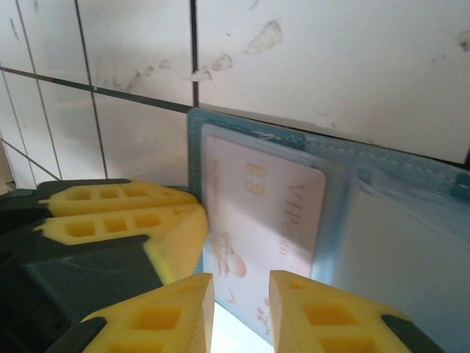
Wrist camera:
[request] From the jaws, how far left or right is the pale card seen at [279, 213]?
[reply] right by 1.5 centimeters
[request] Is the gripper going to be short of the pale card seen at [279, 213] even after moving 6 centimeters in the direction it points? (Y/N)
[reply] N
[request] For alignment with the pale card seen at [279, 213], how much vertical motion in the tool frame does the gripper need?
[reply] up by 1.2 centimeters
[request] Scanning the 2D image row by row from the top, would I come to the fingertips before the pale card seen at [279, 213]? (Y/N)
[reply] N
